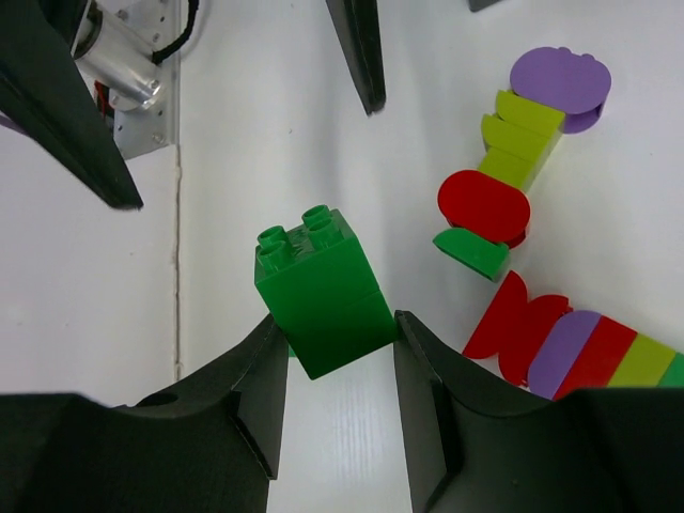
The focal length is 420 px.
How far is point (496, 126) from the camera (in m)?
0.285
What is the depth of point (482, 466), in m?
0.060
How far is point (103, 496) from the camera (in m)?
0.042
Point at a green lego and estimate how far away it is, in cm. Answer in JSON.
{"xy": [314, 278], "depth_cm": 12.0}
